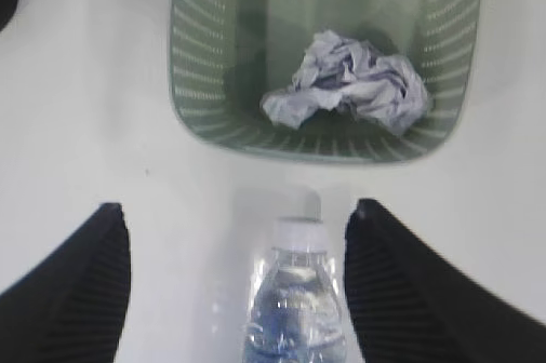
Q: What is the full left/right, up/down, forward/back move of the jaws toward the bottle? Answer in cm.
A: Right: 3.6 centimetres, down: 16.8 centimetres, forward: 11.5 centimetres
